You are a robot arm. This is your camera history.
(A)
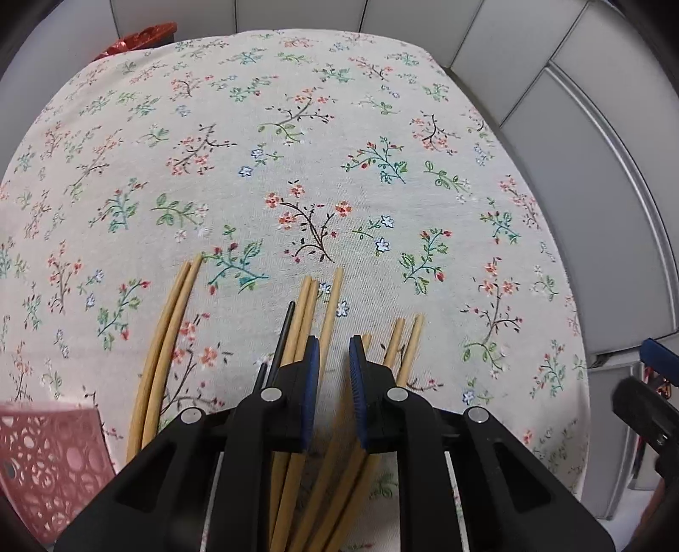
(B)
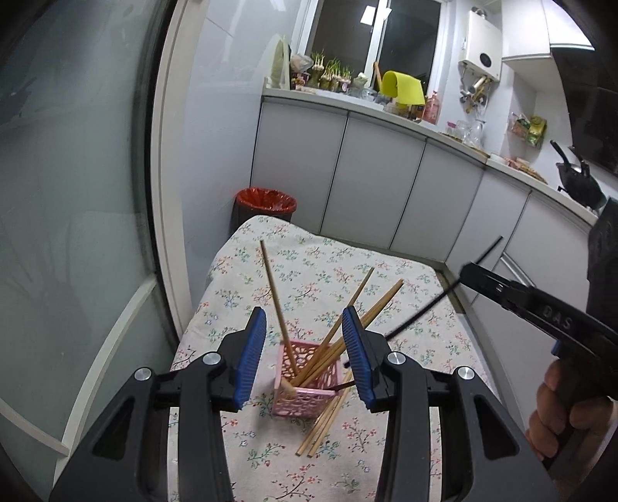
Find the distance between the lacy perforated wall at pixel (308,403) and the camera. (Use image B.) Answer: Seen from the camera, the lacy perforated wall at pixel (308,403) lies at a depth of 0.253 metres.
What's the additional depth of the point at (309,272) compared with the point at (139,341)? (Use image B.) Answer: The depth offset of the point at (309,272) relative to the point at (139,341) is 0.331 metres.
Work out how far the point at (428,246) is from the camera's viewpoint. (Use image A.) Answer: The z-distance from the camera to the point at (428,246) is 0.162 metres.
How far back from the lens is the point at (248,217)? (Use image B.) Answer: The point at (248,217) sits 0.912 metres from the camera.
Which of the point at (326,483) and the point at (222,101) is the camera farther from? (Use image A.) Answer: Between the point at (326,483) and the point at (222,101), the one lying at greater depth is the point at (222,101).
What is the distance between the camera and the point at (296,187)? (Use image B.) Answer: The z-distance from the camera to the point at (296,187) is 1.129 metres.
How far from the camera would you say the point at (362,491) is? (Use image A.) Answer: Along the camera's viewing axis, the point at (362,491) is 0.110 metres out.
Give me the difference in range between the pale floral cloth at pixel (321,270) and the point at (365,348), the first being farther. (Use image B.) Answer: The depth gap between the point at (365,348) and the farther pale floral cloth at pixel (321,270) is 0.495 metres.
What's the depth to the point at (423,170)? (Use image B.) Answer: Relative to the camera, the point at (423,170) sits at a depth of 1.023 metres.
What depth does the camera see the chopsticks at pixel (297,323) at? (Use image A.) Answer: In camera coordinates, the chopsticks at pixel (297,323) have a depth of 0.135 metres.
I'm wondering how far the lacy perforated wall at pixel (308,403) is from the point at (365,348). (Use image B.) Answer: The point at (365,348) and the lacy perforated wall at pixel (308,403) sit about 0.222 metres from each other.
